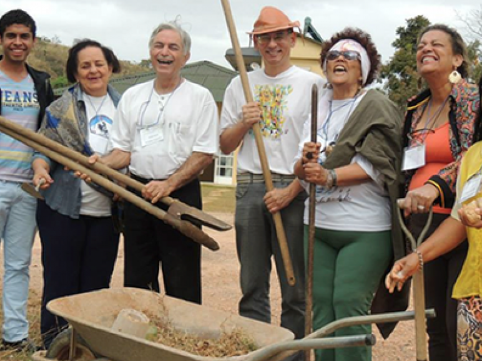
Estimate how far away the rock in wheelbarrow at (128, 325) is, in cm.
317.6
